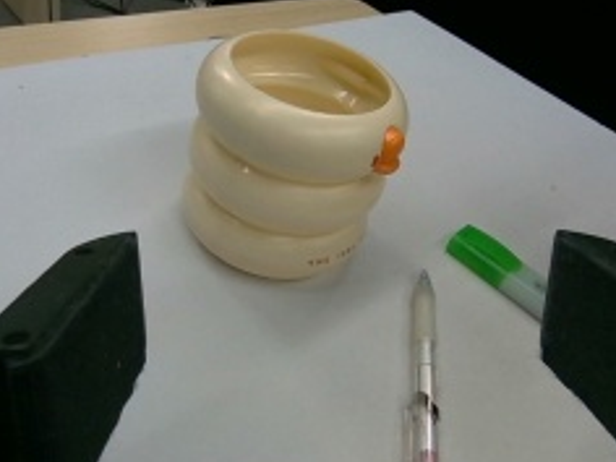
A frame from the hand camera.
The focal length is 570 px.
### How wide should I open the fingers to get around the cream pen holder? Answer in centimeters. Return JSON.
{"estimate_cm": 9.7}

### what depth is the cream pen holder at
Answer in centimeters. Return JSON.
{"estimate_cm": 23.7}

